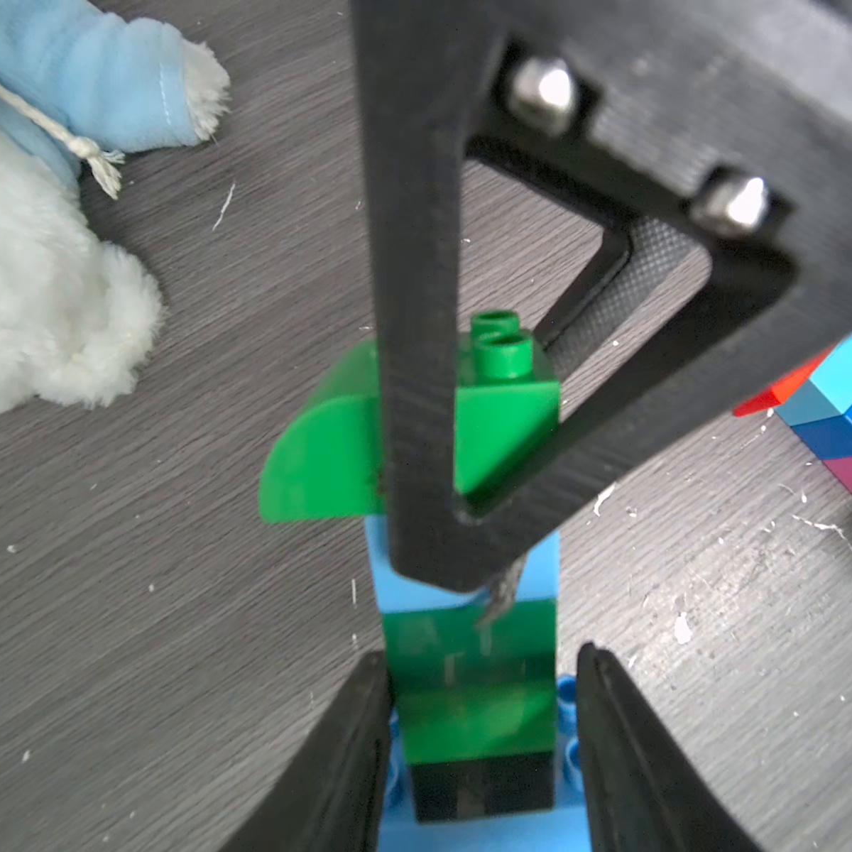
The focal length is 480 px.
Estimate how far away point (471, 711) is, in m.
0.089
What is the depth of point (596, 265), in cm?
10.3
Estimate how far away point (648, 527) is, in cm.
20.6
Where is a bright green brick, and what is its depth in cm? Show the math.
Pixel: (469, 723)
Endpoints: (400, 727), (555, 717)
Size in the image = sqrt((555 - 400)**2 + (727 - 717)**2) = 155 px
Physical size ~ 2.9 cm
Depth = focal length * physical size / size in the image = 480 * 2.9 / 155 = 9.0 cm
